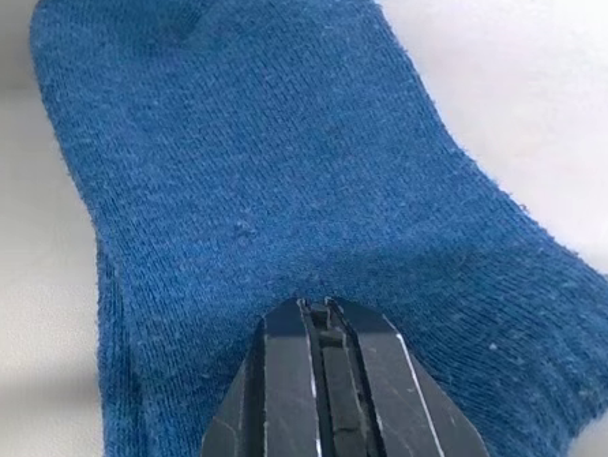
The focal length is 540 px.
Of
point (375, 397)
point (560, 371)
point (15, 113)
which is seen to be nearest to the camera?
point (375, 397)

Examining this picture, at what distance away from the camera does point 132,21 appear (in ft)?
0.413

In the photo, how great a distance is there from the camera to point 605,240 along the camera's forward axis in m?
0.121

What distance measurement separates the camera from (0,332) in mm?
94

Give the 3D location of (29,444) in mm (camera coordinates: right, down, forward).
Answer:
(-46, 36, 85)

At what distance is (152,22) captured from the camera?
12.6 centimetres

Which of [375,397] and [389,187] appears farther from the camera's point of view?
[389,187]

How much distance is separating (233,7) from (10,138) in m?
0.059

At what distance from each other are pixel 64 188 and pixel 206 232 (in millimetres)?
37

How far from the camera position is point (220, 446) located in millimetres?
60

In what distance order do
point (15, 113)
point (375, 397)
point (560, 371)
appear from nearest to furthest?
point (375, 397) → point (560, 371) → point (15, 113)

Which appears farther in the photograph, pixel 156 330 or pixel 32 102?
pixel 32 102

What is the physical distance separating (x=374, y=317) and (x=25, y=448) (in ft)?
0.205

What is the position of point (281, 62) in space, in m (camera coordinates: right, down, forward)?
(-0.005, -0.036, 0.121)

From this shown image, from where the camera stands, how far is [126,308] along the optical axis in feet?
0.298

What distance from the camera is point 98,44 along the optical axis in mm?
123

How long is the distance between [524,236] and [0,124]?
0.377 feet

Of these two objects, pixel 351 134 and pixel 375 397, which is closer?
pixel 375 397

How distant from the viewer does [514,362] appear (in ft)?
0.290

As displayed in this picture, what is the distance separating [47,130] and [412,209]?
0.084m

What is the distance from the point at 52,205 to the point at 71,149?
0.013 m

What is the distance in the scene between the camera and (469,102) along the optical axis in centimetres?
13.7

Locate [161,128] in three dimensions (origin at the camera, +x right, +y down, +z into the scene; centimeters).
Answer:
(-3.0, -2.1, 11.3)
